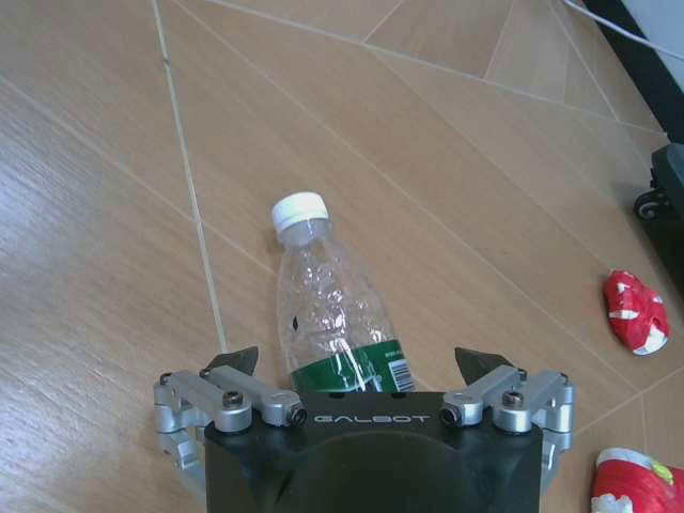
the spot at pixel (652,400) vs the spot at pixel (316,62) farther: spot at pixel (652,400)
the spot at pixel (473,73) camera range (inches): 21
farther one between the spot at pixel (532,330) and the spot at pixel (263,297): spot at pixel (532,330)
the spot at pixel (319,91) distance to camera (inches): 14
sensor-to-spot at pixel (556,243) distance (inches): 18
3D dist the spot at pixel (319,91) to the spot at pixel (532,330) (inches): 11
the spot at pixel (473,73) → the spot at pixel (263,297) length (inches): 17
